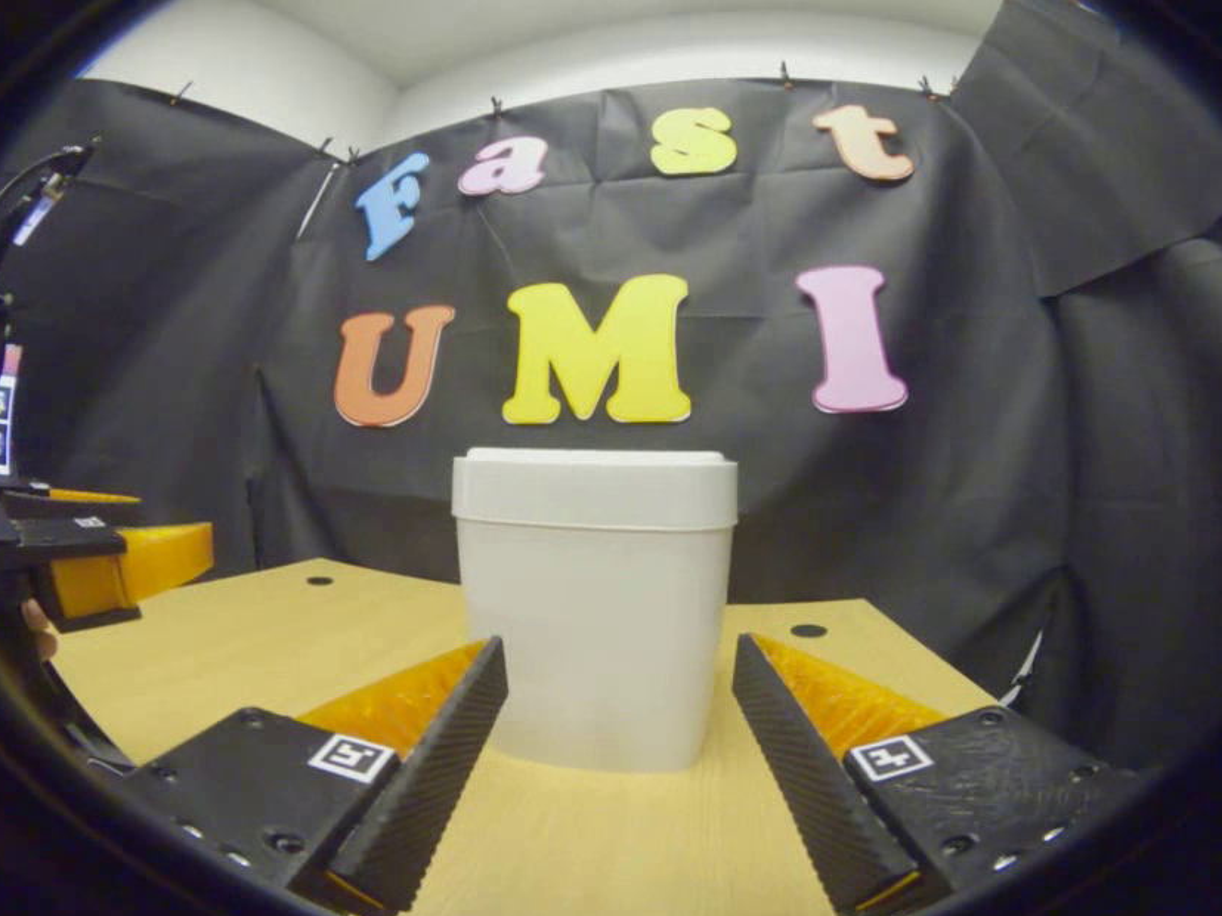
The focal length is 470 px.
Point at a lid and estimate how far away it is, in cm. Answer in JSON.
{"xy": [523, 486], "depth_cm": 30.0}
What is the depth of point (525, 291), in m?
0.90
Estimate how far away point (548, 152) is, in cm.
93.6
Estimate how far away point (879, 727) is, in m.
0.08
